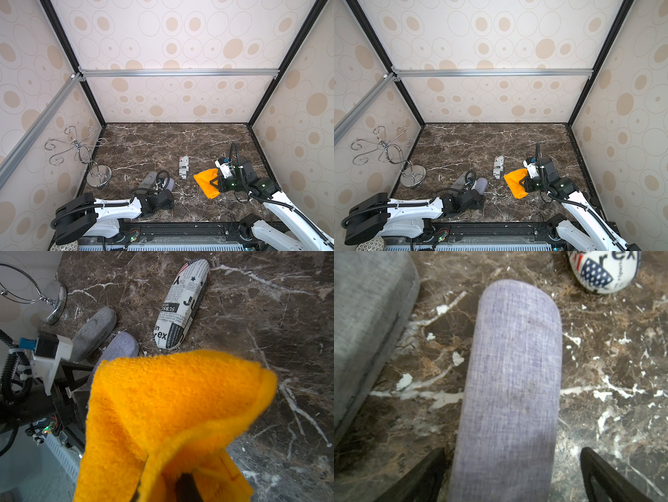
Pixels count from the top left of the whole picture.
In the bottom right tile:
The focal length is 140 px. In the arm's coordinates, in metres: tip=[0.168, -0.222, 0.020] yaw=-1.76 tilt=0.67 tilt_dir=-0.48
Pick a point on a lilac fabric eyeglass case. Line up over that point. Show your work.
Lilac fabric eyeglass case: pixel (514, 359)
Spot straight below the gripper: (511, 455)
Error right in the picture: about -0.004 m
Error up in the picture: about 0.056 m
Picture right, in the arm's axes = (cos(yaw), sin(yaw)) = (cos(-1.76), sin(-1.76)) = (-0.188, -0.982)
Picture up, in the arm's axes = (-sin(yaw), cos(yaw)) = (0.982, -0.188)
Move = error right * picture right + error up * picture up = -0.004 * (-0.188, -0.982) + 0.056 * (0.982, -0.188) = (0.056, -0.007) m
New position = tip + move = (0.168, -0.222) + (0.056, -0.007) = (0.224, -0.229) m
Distance to move = sqrt(0.056^2 + (-0.007)^2) = 0.056 m
Lined up to begin with (within 0.02 m)? 0.056 >= 0.02, so no
